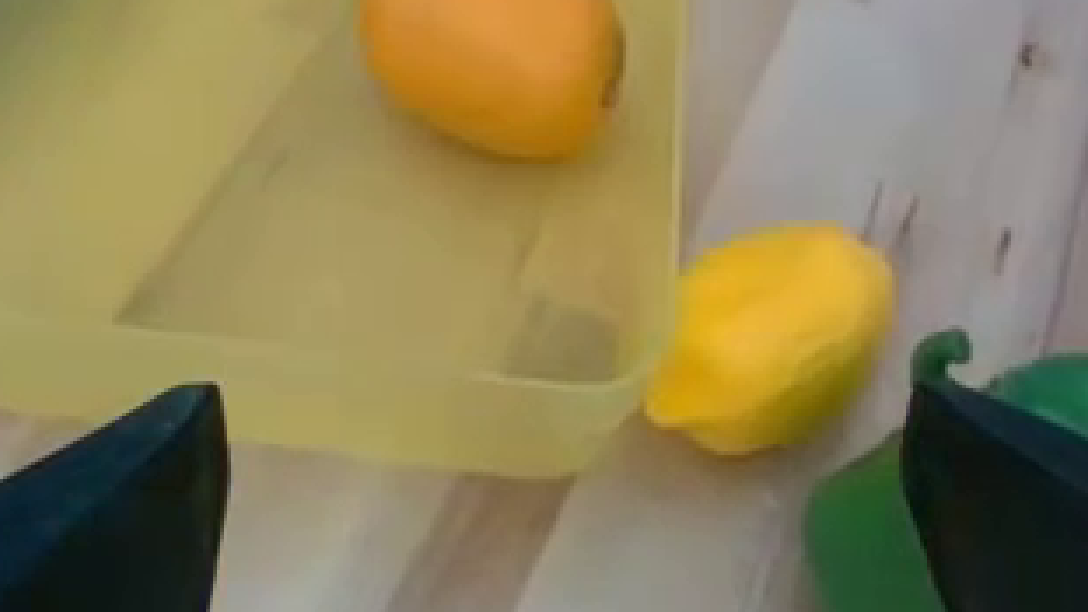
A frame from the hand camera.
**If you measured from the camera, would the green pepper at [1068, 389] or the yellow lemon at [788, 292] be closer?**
the green pepper

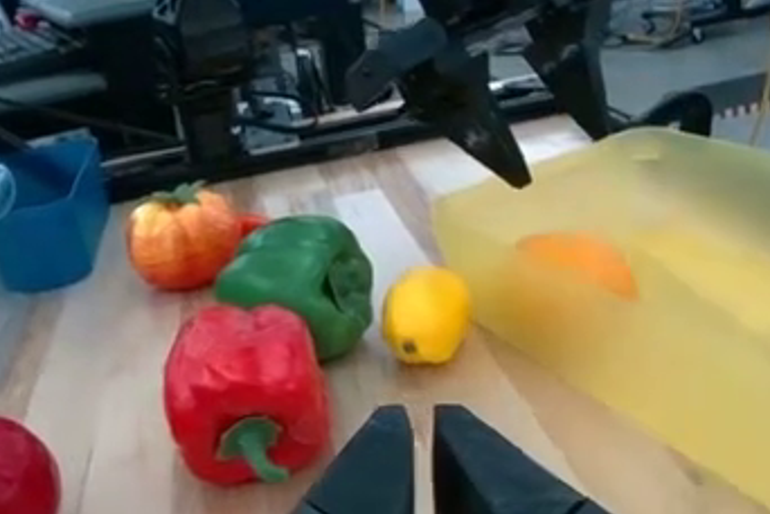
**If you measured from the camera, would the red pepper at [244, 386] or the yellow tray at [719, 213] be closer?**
the red pepper

